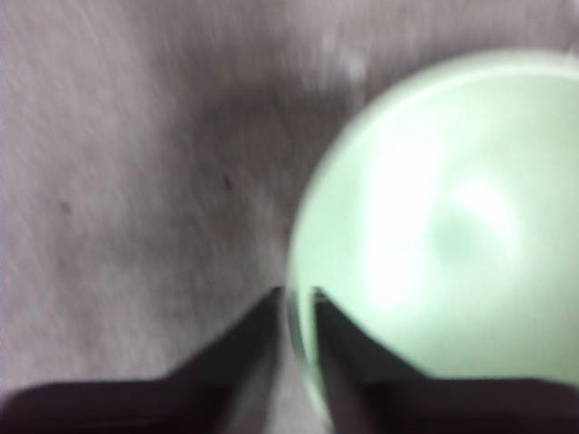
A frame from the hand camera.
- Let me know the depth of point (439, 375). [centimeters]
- The camera is 16.6 cm from point (439, 375).
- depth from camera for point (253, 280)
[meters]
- Estimated at 0.197 m.
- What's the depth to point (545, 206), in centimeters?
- Point (545, 206) sits about 17.7 cm away.
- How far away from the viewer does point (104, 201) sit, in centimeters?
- The depth is 19.7 cm.
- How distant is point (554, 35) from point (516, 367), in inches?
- About 6.5 in, straight-line.
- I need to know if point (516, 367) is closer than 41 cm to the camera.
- Yes
